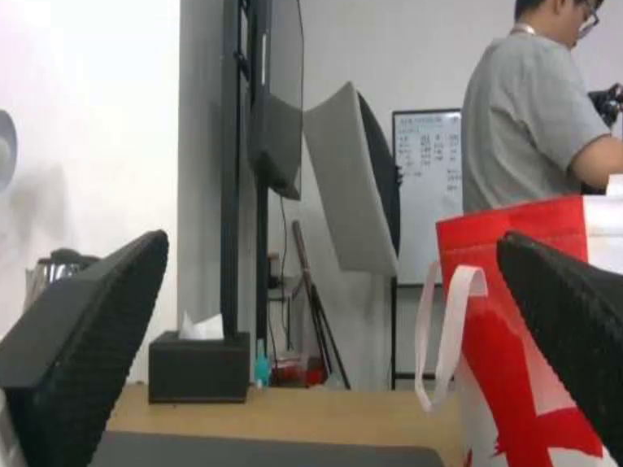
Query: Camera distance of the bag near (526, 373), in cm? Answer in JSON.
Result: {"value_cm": 35.2}
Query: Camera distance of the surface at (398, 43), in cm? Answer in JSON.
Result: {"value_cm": 310.7}
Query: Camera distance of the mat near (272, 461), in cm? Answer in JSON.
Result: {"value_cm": 60.1}
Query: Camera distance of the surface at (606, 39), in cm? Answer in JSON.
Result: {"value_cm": 294.0}
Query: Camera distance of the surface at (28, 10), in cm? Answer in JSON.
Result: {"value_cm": 93.4}
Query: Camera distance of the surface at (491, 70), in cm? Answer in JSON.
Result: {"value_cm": 116.7}
